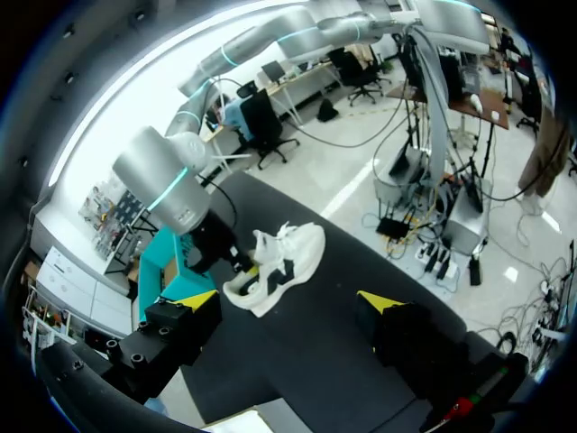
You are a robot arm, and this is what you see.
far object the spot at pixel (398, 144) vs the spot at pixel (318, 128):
spot at pixel (318, 128)
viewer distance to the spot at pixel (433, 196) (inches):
34.5
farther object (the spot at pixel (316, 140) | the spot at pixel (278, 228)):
spot at pixel (316, 140)
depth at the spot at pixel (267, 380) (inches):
12.9
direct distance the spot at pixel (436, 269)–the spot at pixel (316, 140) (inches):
84.3
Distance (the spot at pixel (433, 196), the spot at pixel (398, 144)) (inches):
40.9
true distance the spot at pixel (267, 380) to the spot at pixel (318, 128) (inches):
113.5
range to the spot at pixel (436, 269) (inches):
30.4
